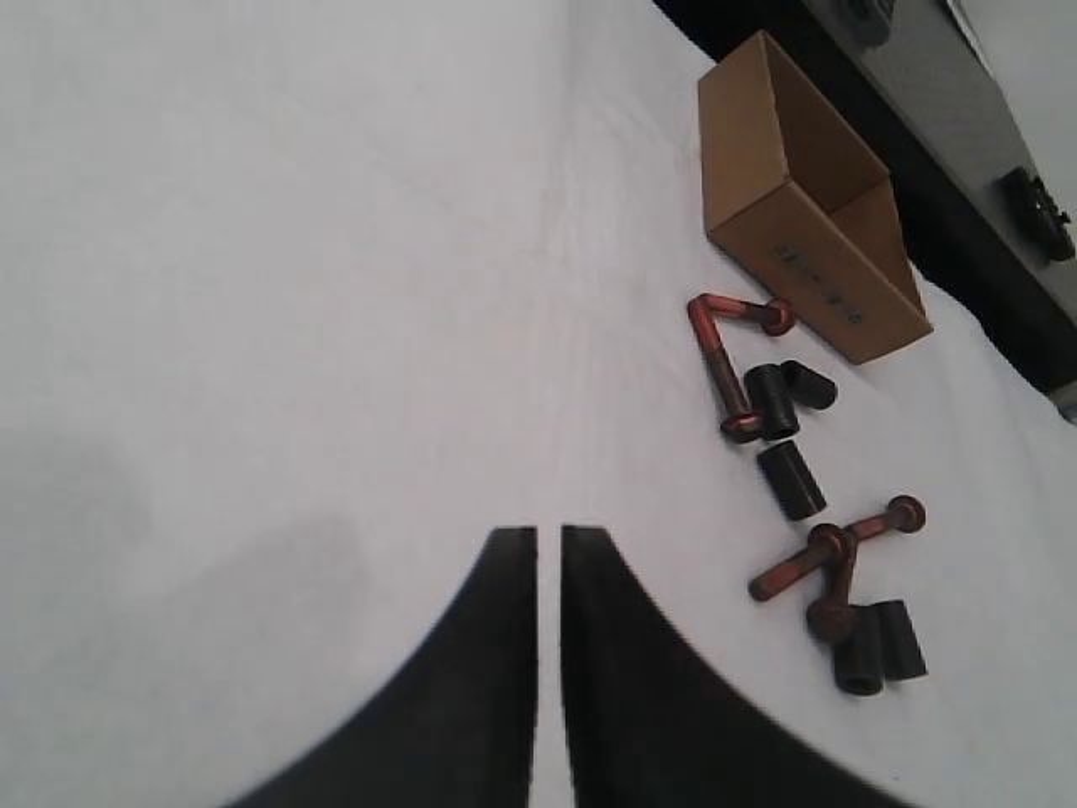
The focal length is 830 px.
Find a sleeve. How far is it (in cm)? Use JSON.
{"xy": [791, 480], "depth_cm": 38.3}
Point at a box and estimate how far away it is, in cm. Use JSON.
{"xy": [808, 253], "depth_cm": 46.1}
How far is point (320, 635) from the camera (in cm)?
21.0
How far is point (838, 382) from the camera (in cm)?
50.5
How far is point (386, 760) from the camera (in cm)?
6.4
